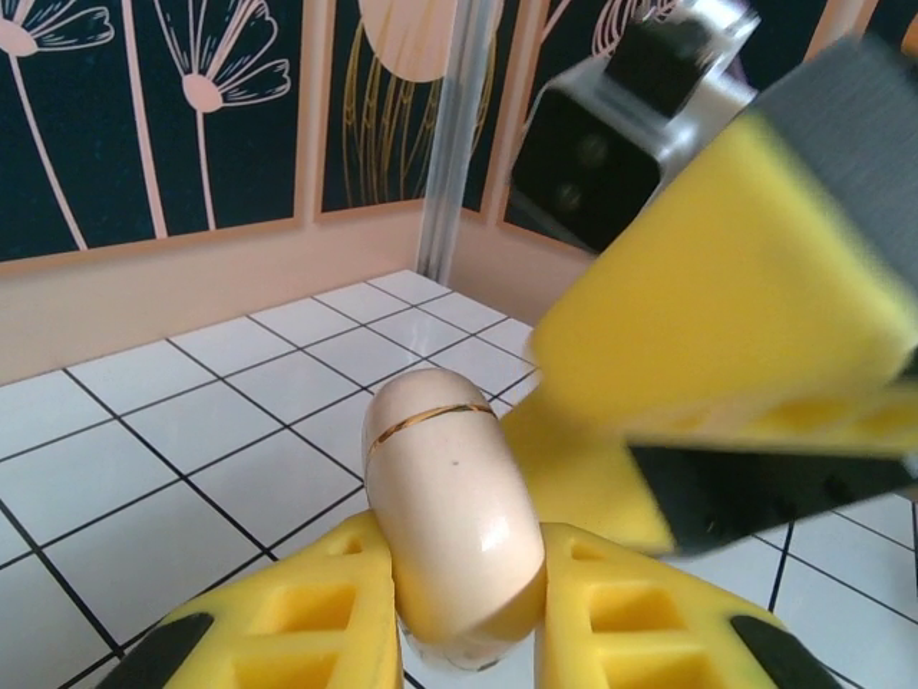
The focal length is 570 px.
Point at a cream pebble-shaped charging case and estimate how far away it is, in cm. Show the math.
Location: (451, 501)
Edge pixels: (415, 371), (495, 660)
Size in the image = √((495 − 415)² + (660 − 371)²) = 300 px
True size ≈ 4.1 cm
Distance = focal length × true size ÷ size in the image = 570 × 4.1 ÷ 300 = 7.8 cm
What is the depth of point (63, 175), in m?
0.47
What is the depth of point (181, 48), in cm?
50.0
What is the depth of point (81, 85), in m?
0.45
